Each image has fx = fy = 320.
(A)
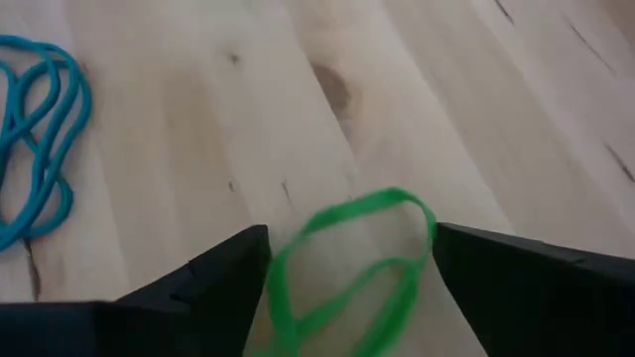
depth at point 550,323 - 2.4 inches.
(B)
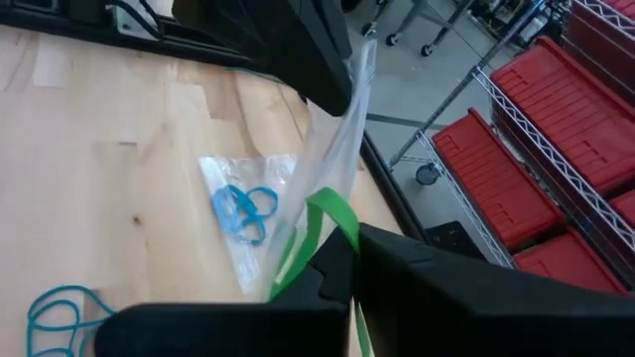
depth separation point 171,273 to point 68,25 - 4.1 inches.
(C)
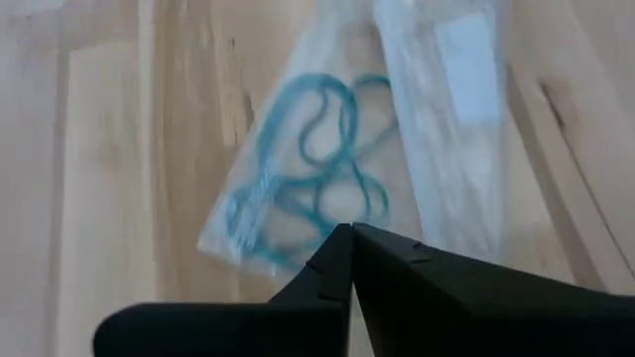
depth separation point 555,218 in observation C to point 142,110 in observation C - 1.6 inches.
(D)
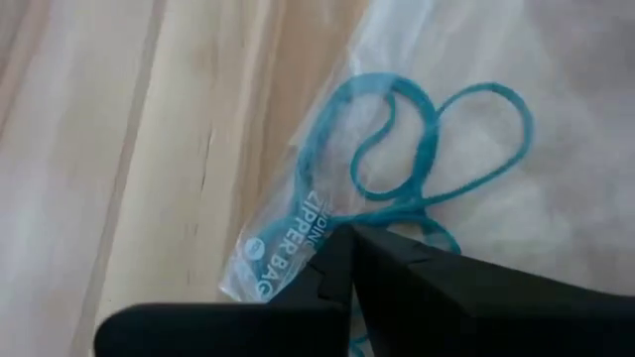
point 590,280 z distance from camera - 3.6 inches.
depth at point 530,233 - 3.8 inches.
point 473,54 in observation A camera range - 5.6 inches.
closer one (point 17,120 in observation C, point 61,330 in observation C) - Point 61,330 in observation C.
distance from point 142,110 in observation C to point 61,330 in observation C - 4.3 inches.
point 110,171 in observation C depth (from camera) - 6.3 inches.
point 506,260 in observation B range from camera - 43.4 inches.
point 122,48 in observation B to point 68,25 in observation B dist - 2.2 inches.
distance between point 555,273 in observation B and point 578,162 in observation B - 14.5 inches.
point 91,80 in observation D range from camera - 5.6 inches.
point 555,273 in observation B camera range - 40.6 inches.
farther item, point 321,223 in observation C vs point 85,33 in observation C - Point 85,33 in observation C.
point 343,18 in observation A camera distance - 5.6 inches.
